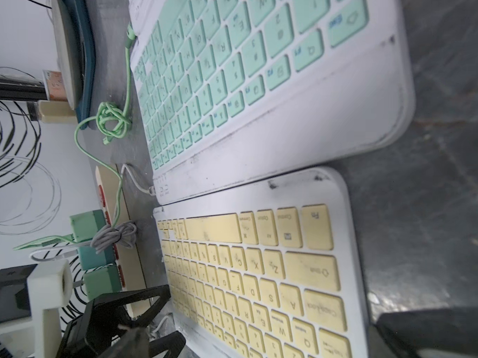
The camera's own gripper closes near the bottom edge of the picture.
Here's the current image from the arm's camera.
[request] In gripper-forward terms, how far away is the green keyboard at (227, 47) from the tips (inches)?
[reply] roughly 3.4 inches
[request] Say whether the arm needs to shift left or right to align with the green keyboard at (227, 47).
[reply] left
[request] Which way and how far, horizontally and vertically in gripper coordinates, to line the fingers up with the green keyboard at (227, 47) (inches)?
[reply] left 0.7 inches; up 4.0 inches
